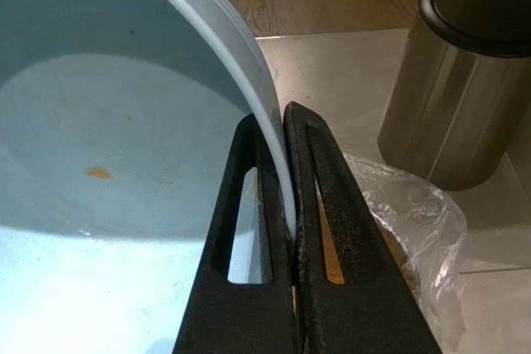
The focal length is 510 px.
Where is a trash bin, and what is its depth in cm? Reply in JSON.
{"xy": [488, 31], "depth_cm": 70.0}
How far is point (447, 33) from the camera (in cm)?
70.5
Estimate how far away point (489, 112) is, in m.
0.75
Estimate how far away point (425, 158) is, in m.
0.86
